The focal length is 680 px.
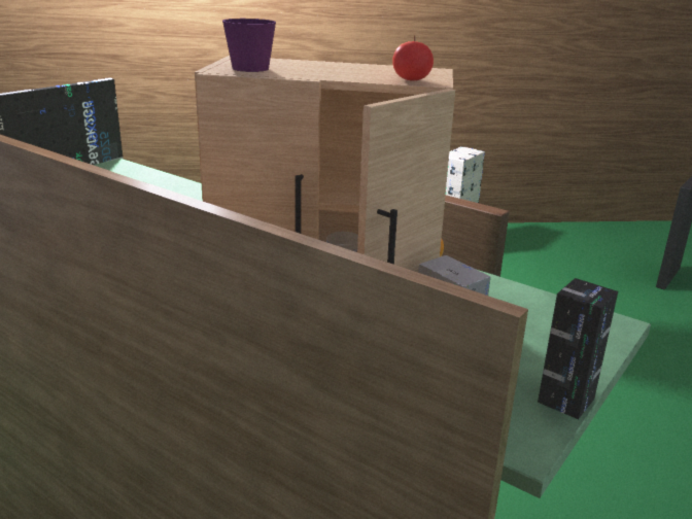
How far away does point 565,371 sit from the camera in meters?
1.029

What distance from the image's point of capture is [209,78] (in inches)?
44.96

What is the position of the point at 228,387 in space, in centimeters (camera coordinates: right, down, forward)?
(-15.5, 16.9, 90.4)

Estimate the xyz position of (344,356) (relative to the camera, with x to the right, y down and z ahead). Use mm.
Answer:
(-2, 107, 752)

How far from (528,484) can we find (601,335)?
0.246 m

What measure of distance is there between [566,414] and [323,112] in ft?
2.363

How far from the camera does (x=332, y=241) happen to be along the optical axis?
130.3 cm

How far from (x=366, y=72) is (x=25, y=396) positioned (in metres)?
0.881

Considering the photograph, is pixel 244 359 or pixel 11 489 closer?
pixel 244 359

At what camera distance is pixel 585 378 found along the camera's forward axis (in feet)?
3.319

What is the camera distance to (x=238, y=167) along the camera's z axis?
47.23 inches

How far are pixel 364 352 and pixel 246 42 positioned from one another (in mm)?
651

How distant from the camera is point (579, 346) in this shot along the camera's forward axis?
100.2 centimetres

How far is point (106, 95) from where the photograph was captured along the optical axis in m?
2.097

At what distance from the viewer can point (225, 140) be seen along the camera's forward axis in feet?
3.881

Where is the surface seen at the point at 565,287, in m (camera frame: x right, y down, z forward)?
(0.329, 0.042, 1.014)

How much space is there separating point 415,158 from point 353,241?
0.919 ft

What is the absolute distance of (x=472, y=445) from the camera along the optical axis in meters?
0.682

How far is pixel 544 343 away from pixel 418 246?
12.15 inches
